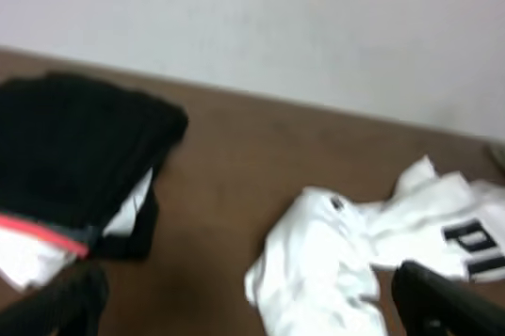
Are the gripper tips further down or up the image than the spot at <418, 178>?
down

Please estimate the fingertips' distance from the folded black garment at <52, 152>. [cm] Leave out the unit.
27.2

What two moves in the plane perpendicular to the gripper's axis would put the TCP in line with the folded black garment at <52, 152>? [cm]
18.8 to the left, 3.9 down

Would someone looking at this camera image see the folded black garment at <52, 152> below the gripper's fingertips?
no

